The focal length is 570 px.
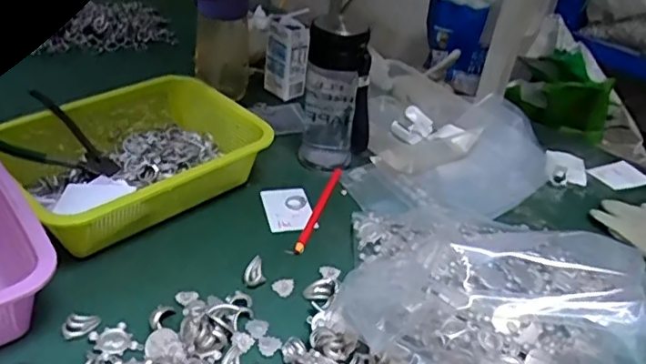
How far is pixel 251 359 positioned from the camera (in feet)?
1.555

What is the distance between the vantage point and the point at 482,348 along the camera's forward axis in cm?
46.1

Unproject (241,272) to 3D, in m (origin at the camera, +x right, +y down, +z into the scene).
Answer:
(-0.080, 0.089, 0.560)

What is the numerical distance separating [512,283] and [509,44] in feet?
1.449

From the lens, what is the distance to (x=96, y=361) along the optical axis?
1.487ft

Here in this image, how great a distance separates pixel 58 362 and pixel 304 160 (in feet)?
1.247

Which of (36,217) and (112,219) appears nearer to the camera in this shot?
(36,217)

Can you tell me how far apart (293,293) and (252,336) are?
63 millimetres

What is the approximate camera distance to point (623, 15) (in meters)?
1.976

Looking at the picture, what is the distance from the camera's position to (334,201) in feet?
2.233

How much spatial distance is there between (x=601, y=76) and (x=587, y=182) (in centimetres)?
106.2

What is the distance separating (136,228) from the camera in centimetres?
58.0

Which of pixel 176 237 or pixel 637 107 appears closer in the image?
pixel 176 237

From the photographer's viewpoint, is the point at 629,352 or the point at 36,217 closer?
the point at 629,352

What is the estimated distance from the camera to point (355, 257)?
59.3cm

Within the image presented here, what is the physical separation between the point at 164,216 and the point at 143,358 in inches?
6.89

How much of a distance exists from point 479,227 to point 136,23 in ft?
2.348

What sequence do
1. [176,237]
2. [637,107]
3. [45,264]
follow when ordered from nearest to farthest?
[45,264] < [176,237] < [637,107]

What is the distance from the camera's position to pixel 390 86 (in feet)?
3.099

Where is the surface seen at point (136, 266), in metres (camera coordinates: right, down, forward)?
(-0.187, 0.085, 0.574)

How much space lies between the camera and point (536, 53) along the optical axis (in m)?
1.894

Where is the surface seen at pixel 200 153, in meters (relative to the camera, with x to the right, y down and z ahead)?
(-0.143, -0.034, 0.668)

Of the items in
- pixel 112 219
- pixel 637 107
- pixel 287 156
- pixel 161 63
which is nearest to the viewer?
pixel 112 219
